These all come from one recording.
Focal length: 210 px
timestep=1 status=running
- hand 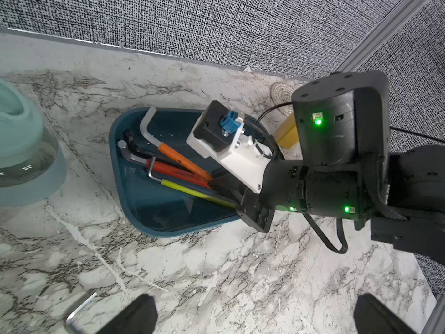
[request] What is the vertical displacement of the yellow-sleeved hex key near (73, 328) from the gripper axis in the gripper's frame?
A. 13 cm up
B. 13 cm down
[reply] B
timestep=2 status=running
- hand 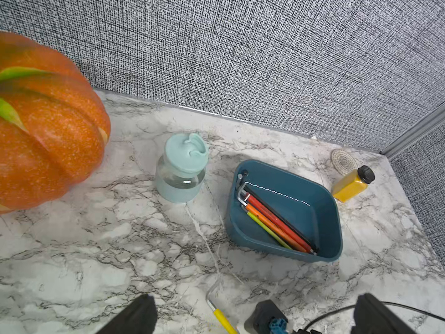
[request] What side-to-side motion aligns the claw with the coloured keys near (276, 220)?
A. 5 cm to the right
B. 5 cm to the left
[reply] A
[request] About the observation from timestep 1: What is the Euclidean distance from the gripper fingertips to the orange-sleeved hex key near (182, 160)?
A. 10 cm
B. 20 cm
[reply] B
